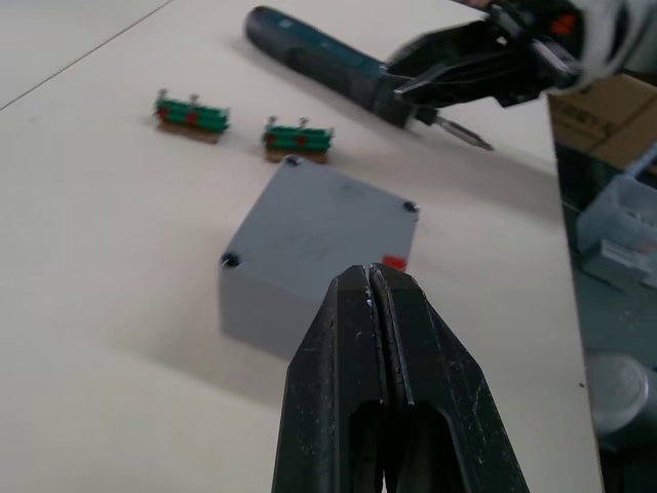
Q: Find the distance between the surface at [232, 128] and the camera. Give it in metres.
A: Around 0.286 metres.
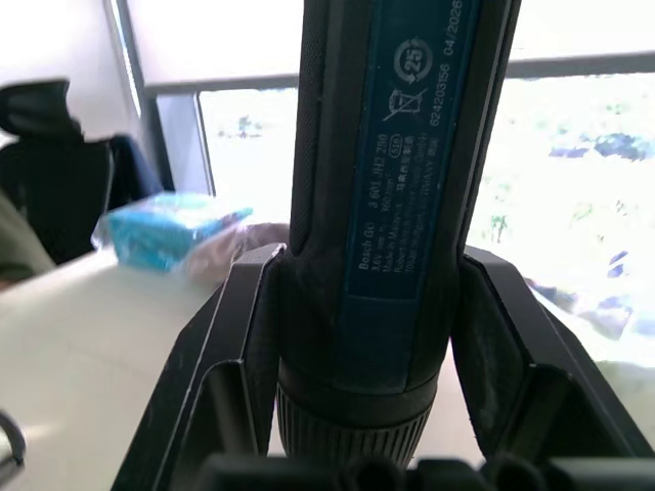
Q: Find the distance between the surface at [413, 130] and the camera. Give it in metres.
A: Around 0.062 metres.
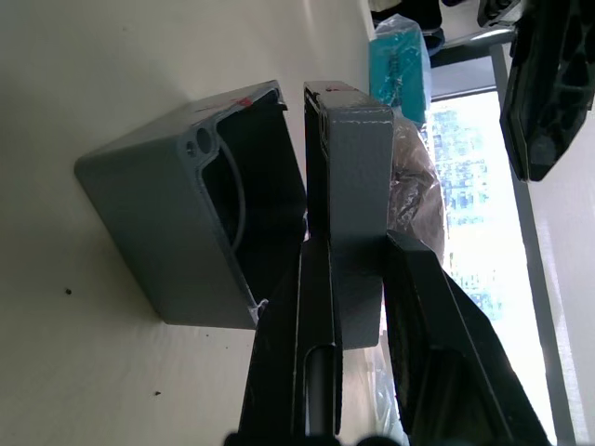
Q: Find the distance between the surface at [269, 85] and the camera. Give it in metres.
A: Around 0.146 metres.
